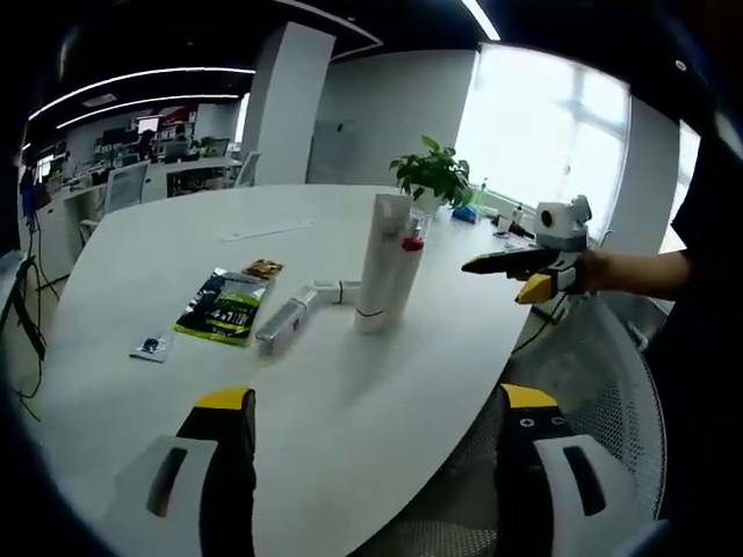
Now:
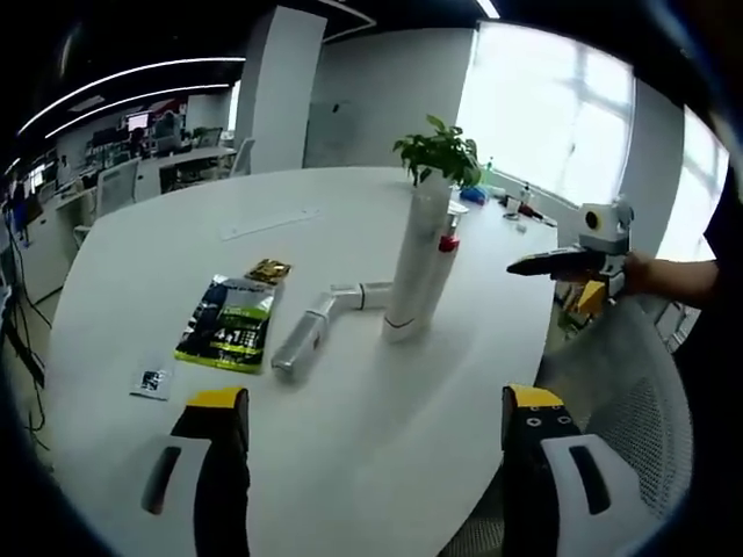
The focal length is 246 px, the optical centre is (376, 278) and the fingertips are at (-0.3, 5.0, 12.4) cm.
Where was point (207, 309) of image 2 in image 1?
[206, 294]
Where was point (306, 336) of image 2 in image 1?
[287, 318]
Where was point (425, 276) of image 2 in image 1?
[391, 272]
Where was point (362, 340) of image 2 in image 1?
[337, 327]
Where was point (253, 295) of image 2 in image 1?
[248, 286]
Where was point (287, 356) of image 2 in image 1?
[269, 331]
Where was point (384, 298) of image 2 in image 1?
[358, 293]
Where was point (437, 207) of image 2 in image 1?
[397, 210]
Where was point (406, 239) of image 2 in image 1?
[371, 237]
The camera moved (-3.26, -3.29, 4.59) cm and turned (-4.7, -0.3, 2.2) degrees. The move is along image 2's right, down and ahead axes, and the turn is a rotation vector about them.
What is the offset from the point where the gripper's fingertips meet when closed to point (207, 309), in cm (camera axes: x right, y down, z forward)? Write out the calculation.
Same point in image 1: (206, 294)
Lens distortion: large, but it mostly cancels out here
With the camera's turn undone = (206, 294) rotated by (4.7, 0.3, -2.2) degrees = (209, 280)
Disparity in y = 280 - 309 = -29 px
Pixels from centre = 280 - 278 = 2 px
Depth = (focal length * move down - pixels from centre * move ahead) / disparity = (246 * (-3.29) - 2 * 4.59) / (-29) = (-809.34 - 9.18) / (-29) = -818.52 / (-29) = 28.2 cm
Right of the camera: about -23.6 cm
Down from the camera: about 4.4 cm
Offset = (right, down, depth) - fingertips = (-23.6, 4.4, 28.2) - (-0.3, 5.0, 12.4) = (-23.3, -0.6, 15.8) cm
Would closing now pinch that exact spot? no
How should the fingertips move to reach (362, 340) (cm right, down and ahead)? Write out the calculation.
Same point in image 1: (337, 327)
Lens distortion: small
With the camera's turn undone = (337, 327) rotated by (4.7, 0.3, -2.2) degrees = (340, 308)
Disparity in y = 308 - 340 = -32 px
Pixels from centre = 308 - 278 = 30 px
Depth = (focal length * move down - pixels from centre * move ahead) / disparity = (246 * (-3.29) - 30 * 4.59) / (-32) = (-809.34 - 137.7) / (-32) = -947.04 / (-32) = 29.6 cm
Right of the camera: about -1.6 cm
Down from the camera: about 7.7 cm
Offset = (right, down, depth) - fingertips = (-1.6, 7.7, 29.6) - (-0.3, 5.0, 12.4) = (-1.3, 2.7, 17.2) cm
Would closing now pinch that exact spot? no
